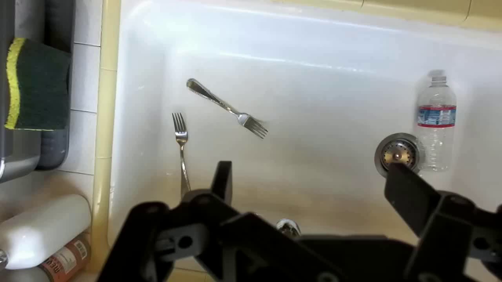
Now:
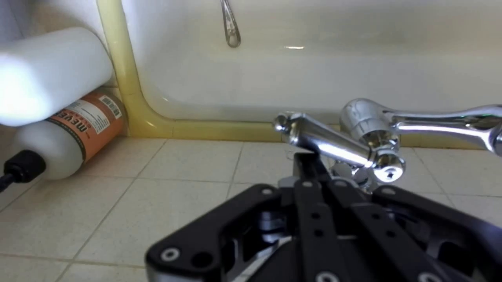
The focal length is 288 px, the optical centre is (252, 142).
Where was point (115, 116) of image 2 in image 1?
[82, 258]
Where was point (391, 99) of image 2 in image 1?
hidden
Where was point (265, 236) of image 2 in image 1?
moved
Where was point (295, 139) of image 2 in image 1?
moved
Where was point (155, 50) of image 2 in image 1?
[125, 206]
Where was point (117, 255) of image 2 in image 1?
out of view
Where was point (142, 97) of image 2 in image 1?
[106, 241]
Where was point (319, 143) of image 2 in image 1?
moved
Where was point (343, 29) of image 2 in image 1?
[263, 200]
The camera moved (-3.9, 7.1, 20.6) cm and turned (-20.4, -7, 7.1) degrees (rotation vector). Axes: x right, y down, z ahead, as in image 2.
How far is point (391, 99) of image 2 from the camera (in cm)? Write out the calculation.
In image 1: hidden, so can't triangulate
Depth by eye ≈ 49.6 cm
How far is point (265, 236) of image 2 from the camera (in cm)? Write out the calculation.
In image 1: it moved, so can't triangulate
Depth by eye ≈ 12.3 cm
